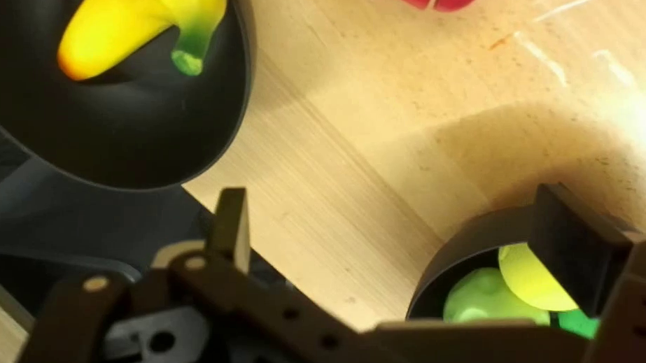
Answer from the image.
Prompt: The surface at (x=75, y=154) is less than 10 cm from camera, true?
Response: no

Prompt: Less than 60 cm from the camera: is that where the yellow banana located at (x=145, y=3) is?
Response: yes

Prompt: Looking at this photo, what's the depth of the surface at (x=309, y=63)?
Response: 30.9 cm

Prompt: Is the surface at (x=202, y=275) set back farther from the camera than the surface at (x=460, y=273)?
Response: no

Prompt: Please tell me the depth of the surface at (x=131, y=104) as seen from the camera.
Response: 33.6 cm

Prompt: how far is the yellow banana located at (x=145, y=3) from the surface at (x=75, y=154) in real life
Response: 10.7 cm

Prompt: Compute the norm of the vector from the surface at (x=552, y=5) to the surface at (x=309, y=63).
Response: 13.3 cm

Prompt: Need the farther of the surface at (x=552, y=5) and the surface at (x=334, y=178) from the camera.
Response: the surface at (x=334, y=178)

